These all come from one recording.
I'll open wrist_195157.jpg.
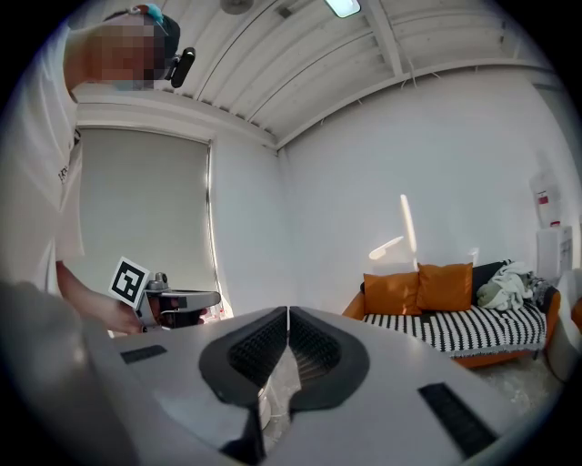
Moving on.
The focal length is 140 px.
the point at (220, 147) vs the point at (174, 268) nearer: the point at (174, 268)
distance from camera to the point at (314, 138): 1.67 m
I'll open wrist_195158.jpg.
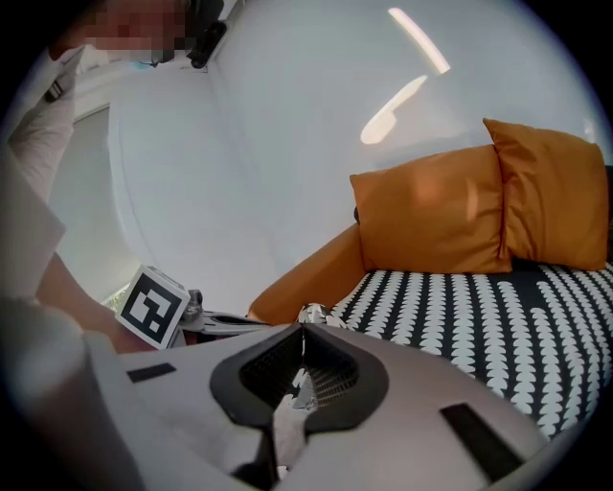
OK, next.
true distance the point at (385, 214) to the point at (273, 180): 0.82 m
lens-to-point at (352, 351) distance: 0.06 m
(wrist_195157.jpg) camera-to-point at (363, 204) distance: 1.32 m
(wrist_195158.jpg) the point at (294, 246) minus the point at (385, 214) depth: 0.72 m
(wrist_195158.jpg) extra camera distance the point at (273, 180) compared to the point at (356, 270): 0.44 m
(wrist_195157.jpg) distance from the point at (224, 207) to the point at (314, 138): 1.53 m
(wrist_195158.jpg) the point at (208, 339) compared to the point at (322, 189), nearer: the point at (208, 339)
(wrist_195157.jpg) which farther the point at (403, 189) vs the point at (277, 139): the point at (277, 139)
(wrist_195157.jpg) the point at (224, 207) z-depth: 1.23 m
